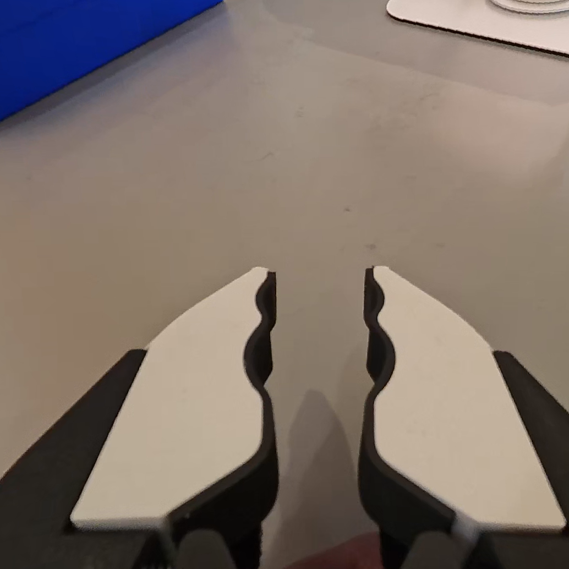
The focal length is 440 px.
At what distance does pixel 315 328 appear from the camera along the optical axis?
0.688 ft

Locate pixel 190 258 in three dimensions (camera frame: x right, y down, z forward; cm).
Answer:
(-5.0, -1.4, 25.3)

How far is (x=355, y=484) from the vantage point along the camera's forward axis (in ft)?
0.53

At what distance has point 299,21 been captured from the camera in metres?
0.42

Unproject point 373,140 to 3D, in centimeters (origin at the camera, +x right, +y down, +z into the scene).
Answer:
(6.1, -9.5, 29.4)

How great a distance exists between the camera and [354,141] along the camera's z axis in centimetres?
29.7

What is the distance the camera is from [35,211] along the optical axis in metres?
0.30

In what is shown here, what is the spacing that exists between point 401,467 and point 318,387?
0.407ft

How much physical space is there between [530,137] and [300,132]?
0.492ft

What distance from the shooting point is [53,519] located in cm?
6.4

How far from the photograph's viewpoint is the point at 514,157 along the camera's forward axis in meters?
0.26

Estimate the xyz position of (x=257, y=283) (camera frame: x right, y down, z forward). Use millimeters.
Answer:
(-6, 0, 118)

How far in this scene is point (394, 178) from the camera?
26.7cm

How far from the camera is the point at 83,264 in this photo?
263mm
